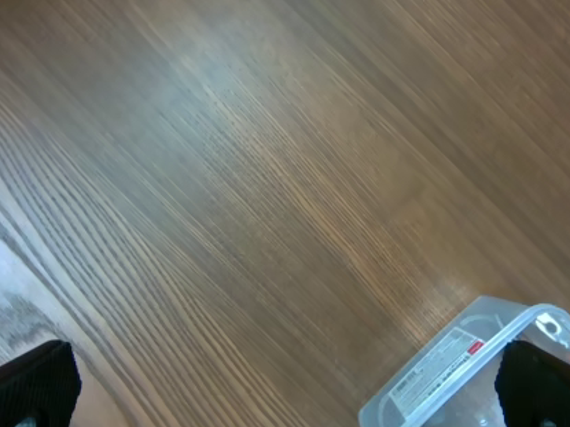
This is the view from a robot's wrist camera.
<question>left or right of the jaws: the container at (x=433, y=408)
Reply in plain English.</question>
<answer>Right, judging by the image.</answer>
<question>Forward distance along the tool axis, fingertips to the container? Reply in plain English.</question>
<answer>I'd say 138 mm.</answer>
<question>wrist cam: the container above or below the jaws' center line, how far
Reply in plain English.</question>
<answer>Around 183 mm down, I think.</answer>
